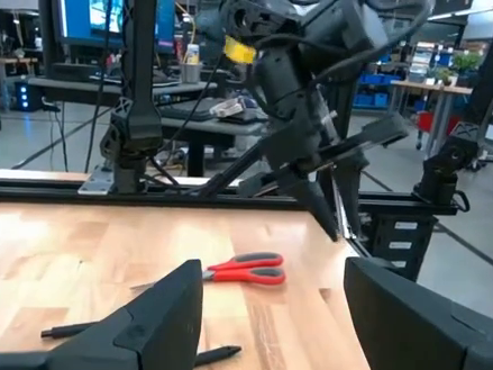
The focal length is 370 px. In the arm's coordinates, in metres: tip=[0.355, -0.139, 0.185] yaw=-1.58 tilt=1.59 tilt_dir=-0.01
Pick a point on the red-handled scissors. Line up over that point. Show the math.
Red-handled scissors: pixel (240, 270)
Going straight down, the gripper lands: below the picture
Gap right in the picture ≈ 0.011 m
Gap up in the picture ≈ 0.304 m
Picture right, in the arm's axes = (cos(yaw), sin(yaw)) = (cos(-1.58), sin(-1.58)) = (-0.009, -1.000)
Picture up, in the arm's axes = (-sin(yaw), cos(yaw)) = (1.000, -0.009)
Move = gap right × picture right + gap up × picture up = 0.011 × (-0.009, -1.000) + 0.304 × (1.000, -0.009) = (0.304, -0.014) m
New position = tip + move = (0.355, -0.139) + (0.304, -0.014) = (0.659, -0.153) m
Distance to move = √(0.304² + (-0.014)²) = 0.304 m
Lined up before the move (within 0.02 m)? 0.304 ≥ 0.02, so no
